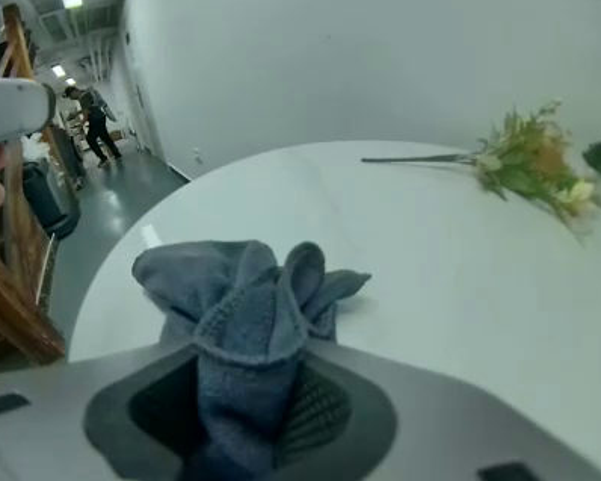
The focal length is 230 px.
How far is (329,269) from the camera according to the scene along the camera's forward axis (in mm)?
174

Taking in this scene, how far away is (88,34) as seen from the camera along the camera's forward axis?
171.3 cm

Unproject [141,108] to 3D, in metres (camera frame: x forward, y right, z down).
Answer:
(2.430, -2.226, -1.912)

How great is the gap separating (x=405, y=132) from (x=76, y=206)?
105.32 inches

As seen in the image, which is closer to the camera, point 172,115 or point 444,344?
point 444,344

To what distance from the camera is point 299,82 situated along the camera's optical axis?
61.3 centimetres

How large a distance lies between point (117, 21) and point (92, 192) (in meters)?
2.745

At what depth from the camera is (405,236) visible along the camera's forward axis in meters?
0.200

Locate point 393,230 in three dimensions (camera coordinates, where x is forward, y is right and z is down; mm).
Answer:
(206, 84, -8)

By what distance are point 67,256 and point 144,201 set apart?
2.844 ft

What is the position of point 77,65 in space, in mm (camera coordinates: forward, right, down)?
(2210, -3959, -3241)

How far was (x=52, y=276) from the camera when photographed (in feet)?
3.432

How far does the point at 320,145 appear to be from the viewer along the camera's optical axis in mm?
394

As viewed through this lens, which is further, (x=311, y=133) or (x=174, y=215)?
(x=311, y=133)

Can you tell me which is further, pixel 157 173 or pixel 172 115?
pixel 157 173

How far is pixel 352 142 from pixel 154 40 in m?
2.088

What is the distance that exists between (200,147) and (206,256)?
158.8 centimetres

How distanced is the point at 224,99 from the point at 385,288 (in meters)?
1.134

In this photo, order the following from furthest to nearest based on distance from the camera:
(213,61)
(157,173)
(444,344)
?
(157,173) > (213,61) > (444,344)

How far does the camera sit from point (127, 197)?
1.909 metres

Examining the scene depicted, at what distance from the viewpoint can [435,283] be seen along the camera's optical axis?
0.160m

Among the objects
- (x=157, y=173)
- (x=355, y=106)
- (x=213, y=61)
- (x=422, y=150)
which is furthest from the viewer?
(x=157, y=173)

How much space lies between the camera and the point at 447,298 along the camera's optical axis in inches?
5.88
